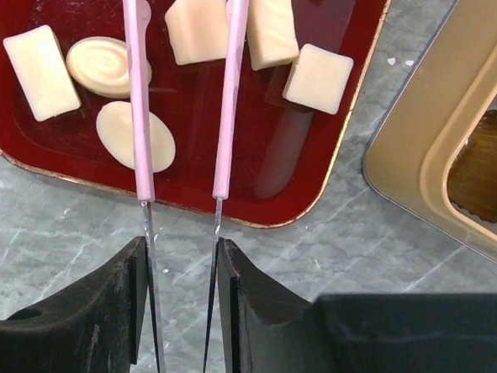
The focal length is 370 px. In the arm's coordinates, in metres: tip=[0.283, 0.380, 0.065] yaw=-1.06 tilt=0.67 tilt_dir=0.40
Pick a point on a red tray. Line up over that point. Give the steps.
Red tray: at (288, 138)
Spot straight below the gripper: (179, 214)
Offset right in the picture ≈ 0.058 m
Offset up in the picture ≈ 0.041 m
Picture right, in the arm's axes = (cos(yaw), sin(yaw)) = (cos(-1.06), sin(-1.06)) = (0.489, -0.872)
Picture up, in the arm's axes = (-sin(yaw), cos(yaw)) = (0.872, 0.489)
Move = offset right · picture right + offset up · picture up = 0.058 · (0.489, -0.872) + 0.041 · (0.872, 0.489) = (0.064, -0.031) m
Target = tip + move = (0.283, 0.380) + (0.064, -0.031) = (0.347, 0.349) m
Length of the move = √(0.064² + (-0.031)²) = 0.071 m
Already lined up (within 0.02 m)? 0.071 ≥ 0.02, so no
